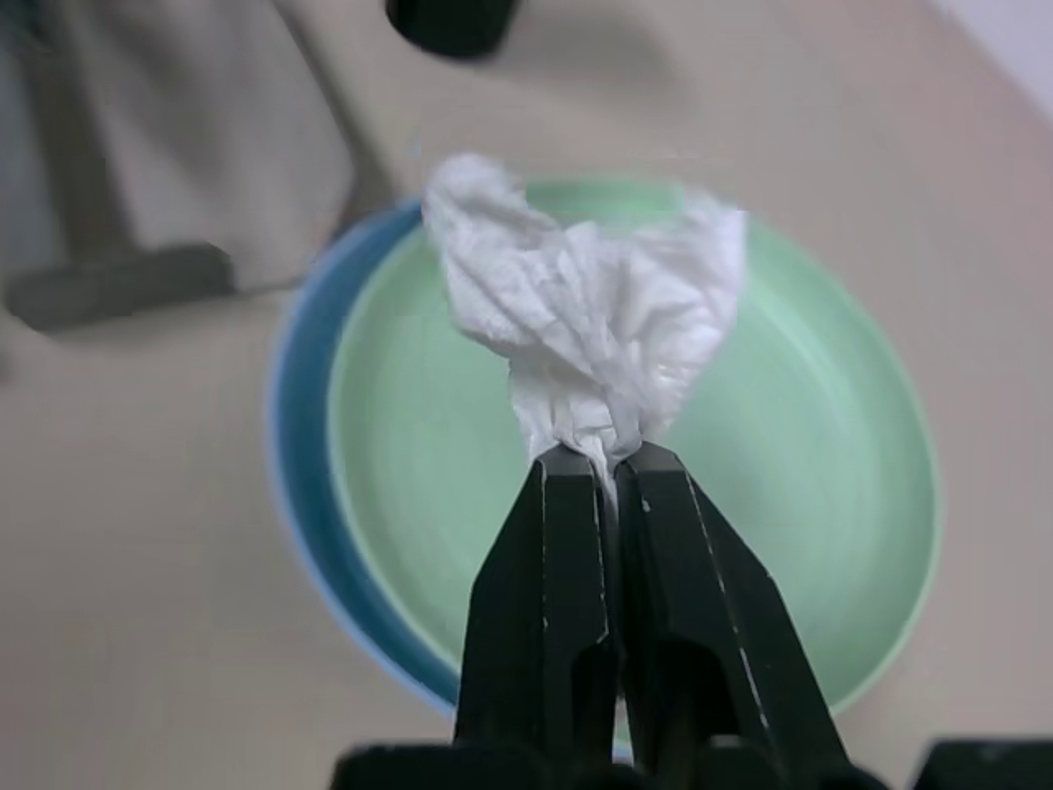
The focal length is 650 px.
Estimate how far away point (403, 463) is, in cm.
19.6
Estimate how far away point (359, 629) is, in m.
0.160
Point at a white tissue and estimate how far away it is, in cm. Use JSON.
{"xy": [604, 320], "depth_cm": 9.6}
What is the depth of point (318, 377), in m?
0.187
